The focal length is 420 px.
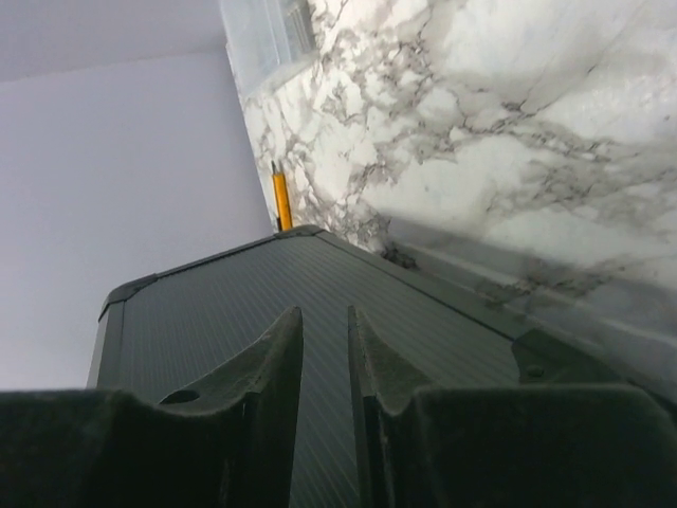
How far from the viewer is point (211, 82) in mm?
829

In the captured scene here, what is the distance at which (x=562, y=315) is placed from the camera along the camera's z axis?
24.9 cm

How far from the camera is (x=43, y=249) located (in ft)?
2.512

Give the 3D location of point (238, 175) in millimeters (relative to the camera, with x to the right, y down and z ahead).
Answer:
(-220, -174, 881)

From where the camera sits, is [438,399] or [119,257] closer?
[438,399]

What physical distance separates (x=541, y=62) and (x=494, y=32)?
0.037 m

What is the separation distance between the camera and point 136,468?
0.145 feet

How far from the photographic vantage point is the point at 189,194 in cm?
85.0

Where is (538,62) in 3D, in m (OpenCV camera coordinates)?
(0.101, -0.100, 0.211)

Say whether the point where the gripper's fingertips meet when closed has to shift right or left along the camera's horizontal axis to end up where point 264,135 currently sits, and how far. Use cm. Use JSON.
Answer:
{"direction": "left", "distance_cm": 12.8}

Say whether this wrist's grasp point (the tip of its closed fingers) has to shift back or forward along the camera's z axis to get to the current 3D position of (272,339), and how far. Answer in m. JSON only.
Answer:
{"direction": "back", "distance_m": 0.043}

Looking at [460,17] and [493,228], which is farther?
[493,228]

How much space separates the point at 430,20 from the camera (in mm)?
273

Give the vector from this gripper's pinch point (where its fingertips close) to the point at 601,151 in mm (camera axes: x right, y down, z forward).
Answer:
(130, -70, 47)

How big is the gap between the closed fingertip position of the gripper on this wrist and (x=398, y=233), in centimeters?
26.1

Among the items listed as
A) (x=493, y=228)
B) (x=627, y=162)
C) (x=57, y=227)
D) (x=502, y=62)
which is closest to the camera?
(x=627, y=162)

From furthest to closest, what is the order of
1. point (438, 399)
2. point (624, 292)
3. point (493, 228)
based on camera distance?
point (493, 228), point (624, 292), point (438, 399)

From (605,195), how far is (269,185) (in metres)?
0.663

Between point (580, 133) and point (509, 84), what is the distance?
0.052 metres

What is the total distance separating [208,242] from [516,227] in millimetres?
736

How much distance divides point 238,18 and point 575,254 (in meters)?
0.479

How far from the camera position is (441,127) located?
0.296 metres

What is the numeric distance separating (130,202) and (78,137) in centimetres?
14.5

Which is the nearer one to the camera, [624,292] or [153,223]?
[624,292]

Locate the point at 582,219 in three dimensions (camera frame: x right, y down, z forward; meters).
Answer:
(0.127, -0.020, 0.216)

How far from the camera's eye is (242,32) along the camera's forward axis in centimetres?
49.9

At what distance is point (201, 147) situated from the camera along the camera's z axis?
0.844 metres
